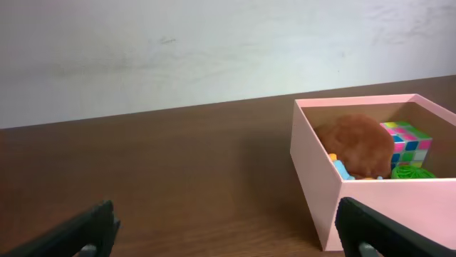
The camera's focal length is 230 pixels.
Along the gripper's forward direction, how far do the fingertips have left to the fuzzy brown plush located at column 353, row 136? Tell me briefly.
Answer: 21.3 cm along the approach axis.
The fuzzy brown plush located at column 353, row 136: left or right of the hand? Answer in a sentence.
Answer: I'm going with right.
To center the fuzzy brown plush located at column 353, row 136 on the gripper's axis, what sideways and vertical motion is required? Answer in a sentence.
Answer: Shift 17.4 cm right and 7.8 cm down.
